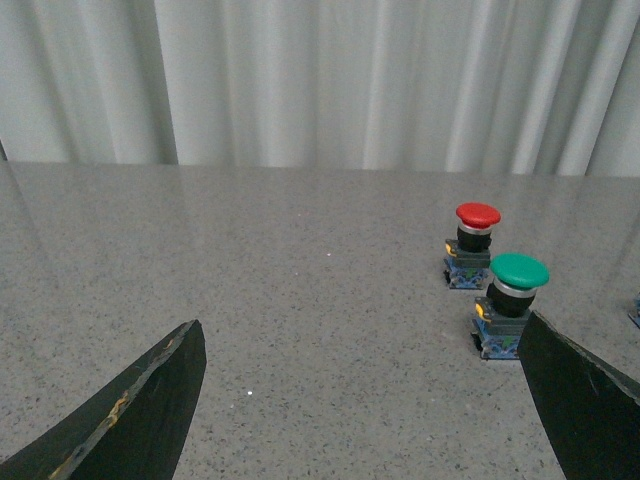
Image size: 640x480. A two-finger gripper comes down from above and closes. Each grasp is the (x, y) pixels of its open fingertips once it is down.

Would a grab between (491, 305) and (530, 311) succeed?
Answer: No

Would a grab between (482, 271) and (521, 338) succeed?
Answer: Yes

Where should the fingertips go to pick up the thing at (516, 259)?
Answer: [[467, 289], [553, 315]]

